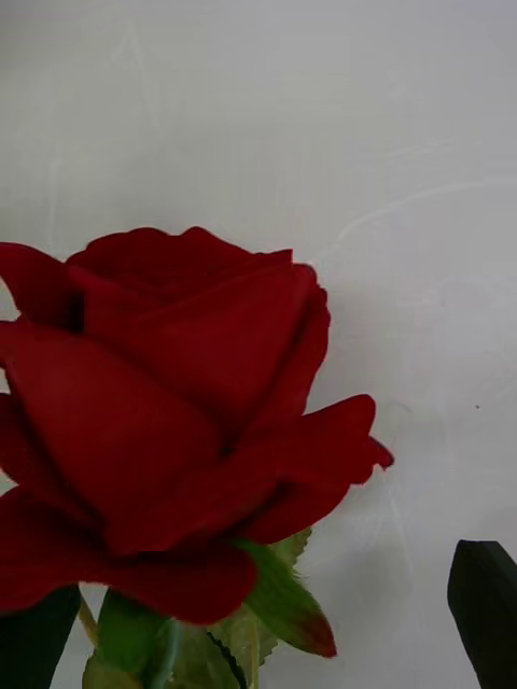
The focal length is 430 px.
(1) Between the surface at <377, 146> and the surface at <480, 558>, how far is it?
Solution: 10.3 centimetres.
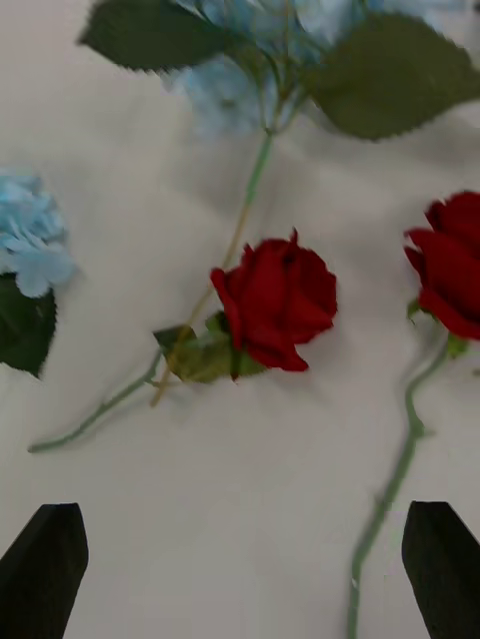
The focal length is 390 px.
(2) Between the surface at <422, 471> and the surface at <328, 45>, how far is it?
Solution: 25.5 centimetres.
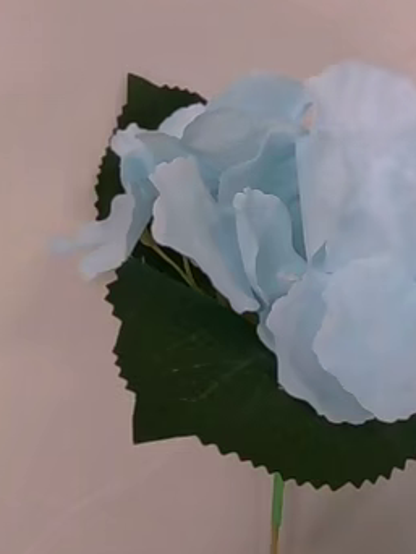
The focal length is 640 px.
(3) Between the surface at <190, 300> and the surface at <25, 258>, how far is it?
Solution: 6.6 centimetres.
